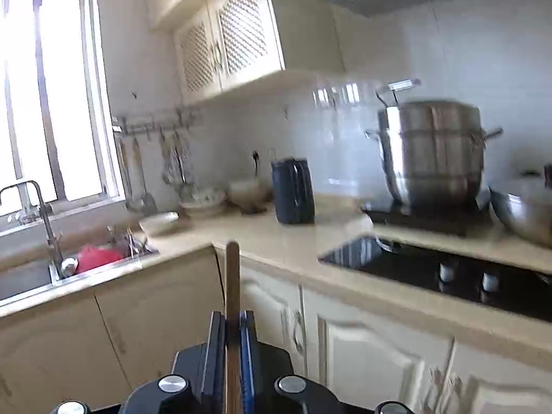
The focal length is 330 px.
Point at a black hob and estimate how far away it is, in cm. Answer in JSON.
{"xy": [468, 278], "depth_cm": 55.6}
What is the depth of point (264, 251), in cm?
96.2
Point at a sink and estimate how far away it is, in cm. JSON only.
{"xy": [19, 284], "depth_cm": 119.6}
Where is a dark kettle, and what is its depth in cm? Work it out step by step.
Location: (292, 191)
Edges: (273, 194), (312, 189)
Span in pixels = sqrt((312 - 273)^2 + (194 - 189)^2) = 39 px
Physical span: about 14.3 cm
Depth = focal length * physical span / span in pixels = 330 * 14.3 / 39 = 121.0 cm
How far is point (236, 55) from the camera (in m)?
1.129
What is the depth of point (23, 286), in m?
1.199
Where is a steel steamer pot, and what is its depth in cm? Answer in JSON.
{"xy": [431, 152], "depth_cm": 61.1}
